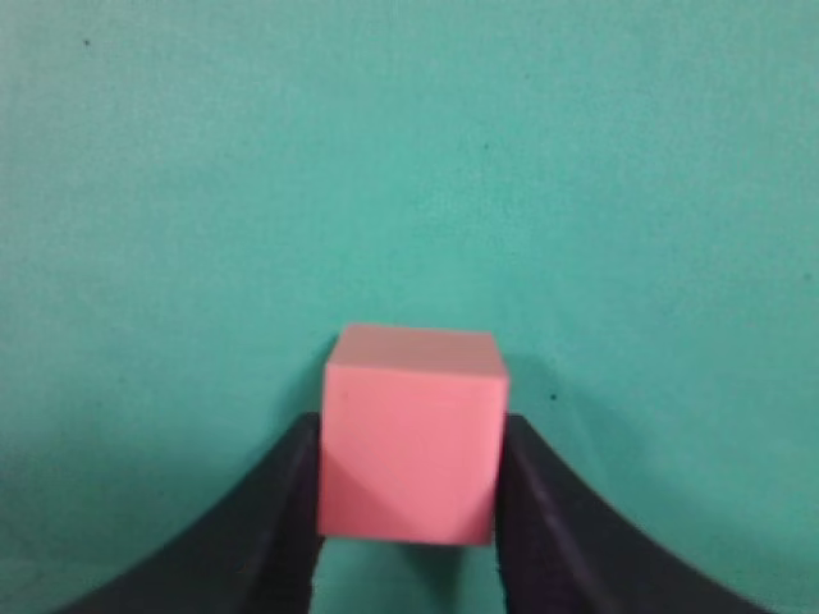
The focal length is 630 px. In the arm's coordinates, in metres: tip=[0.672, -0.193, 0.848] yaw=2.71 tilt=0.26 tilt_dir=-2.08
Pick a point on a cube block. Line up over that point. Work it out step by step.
Cube block: at (413, 408)
Where the gripper would land: (406, 415)
Offset right in the image: about 0.001 m
Offset up in the image: about 0.006 m
Image right, in the arm's axes = (cos(yaw), sin(yaw)) = (cos(2.71), sin(2.71)) = (-0.908, 0.418)
Image up, in the arm's axes = (-sin(yaw), cos(yaw)) = (-0.418, -0.908)
Move = offset right * image right + offset up * image up = 0.001 * (-0.908, 0.418) + 0.006 * (-0.418, -0.908) = (-0.003, -0.005) m
New position = tip + move = (0.672, -0.193) + (-0.003, -0.005) = (0.669, -0.198) m
Length of the move = sqrt((-0.003)^2 + (-0.005)^2) = 0.006 m
Lined up already (within 0.02 m)? 0.006 < 0.02, so yes
